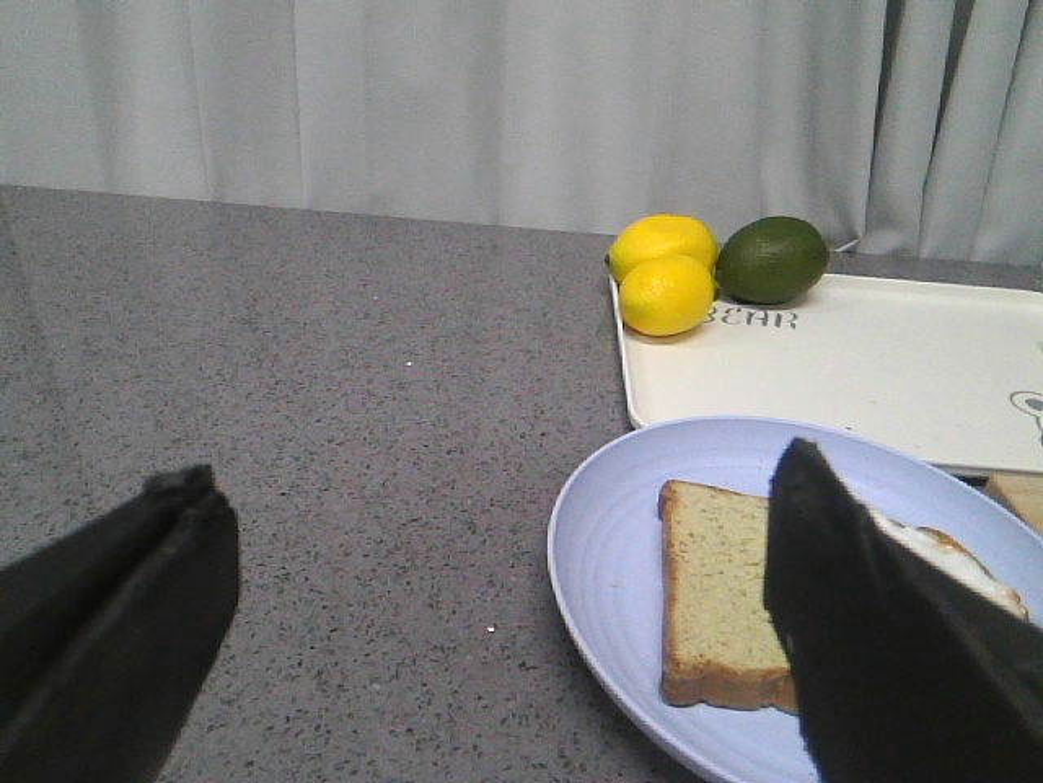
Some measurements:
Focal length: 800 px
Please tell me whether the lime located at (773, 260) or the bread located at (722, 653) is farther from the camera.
The lime, I'd say.
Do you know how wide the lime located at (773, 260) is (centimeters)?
Roughly 8.1 cm.
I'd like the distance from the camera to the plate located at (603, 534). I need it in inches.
It's roughly 14.7 in from the lens.
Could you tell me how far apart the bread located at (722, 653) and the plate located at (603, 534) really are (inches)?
approx 3.5 in
